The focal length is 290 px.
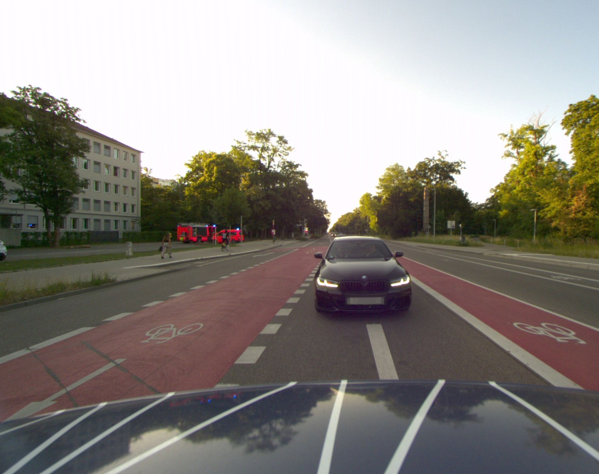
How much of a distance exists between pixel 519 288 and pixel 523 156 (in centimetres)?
5619

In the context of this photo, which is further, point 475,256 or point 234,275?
point 475,256

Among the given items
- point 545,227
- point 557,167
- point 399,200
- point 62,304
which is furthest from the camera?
point 399,200

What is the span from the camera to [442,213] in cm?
5594

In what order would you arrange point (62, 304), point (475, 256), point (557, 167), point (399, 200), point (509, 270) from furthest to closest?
point (399, 200)
point (557, 167)
point (475, 256)
point (509, 270)
point (62, 304)

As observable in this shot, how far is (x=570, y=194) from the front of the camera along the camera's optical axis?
25.8m

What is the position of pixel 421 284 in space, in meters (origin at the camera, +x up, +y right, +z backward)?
(-1.51, 3.91, -8.68)

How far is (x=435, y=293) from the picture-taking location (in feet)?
23.9

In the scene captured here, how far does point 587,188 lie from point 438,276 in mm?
29471

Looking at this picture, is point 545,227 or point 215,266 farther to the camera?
point 545,227

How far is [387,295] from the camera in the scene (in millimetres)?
4782

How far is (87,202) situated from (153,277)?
49.7 meters

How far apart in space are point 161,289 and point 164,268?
6.67m

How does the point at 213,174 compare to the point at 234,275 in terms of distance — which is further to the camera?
the point at 213,174

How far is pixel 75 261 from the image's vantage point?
745 inches

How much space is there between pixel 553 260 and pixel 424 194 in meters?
55.3

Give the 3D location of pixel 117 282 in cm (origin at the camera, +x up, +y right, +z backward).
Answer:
(-160, -619, -1127)

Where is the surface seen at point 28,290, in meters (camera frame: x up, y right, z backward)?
(-1.34, -6.65, -8.43)

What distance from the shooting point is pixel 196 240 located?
48.3 meters

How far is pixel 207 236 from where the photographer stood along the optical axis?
166 ft

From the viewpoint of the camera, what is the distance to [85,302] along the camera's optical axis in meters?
8.72

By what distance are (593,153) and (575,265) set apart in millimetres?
39124

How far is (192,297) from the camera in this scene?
8.43m
